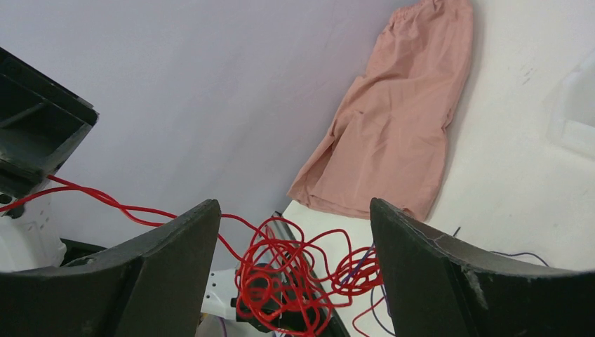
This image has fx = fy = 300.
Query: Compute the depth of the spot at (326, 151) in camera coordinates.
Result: The depth is 70.0 cm.
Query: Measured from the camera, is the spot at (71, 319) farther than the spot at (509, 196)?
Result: No
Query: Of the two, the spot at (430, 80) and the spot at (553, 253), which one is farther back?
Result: The spot at (430, 80) is more distant.
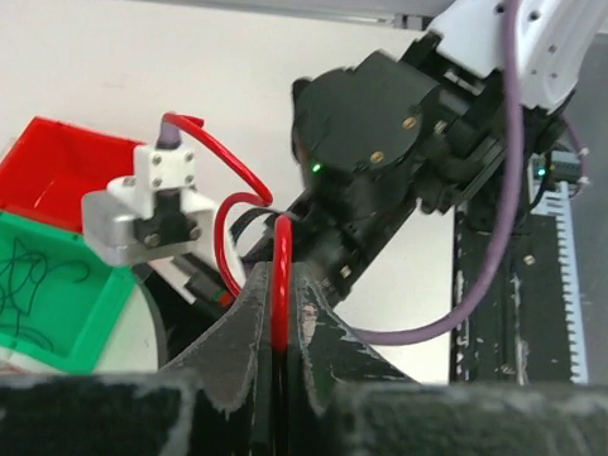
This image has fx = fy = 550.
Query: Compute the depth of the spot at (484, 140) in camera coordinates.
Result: The depth is 30.9 cm.
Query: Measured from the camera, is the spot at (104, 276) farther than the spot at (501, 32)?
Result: Yes
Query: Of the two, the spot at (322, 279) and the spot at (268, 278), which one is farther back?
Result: The spot at (322, 279) is more distant.
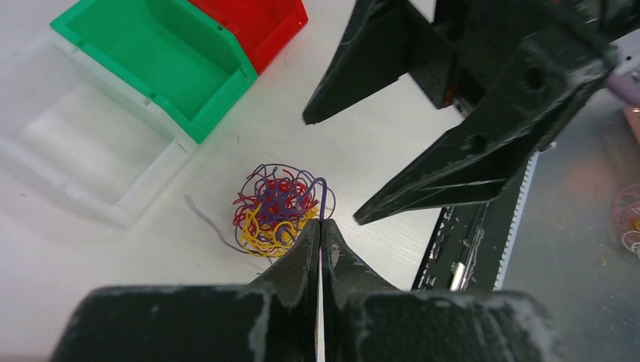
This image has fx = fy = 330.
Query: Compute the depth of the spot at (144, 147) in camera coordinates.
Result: The depth is 40.4 cm.
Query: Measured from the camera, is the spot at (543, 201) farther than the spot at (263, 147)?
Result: Yes
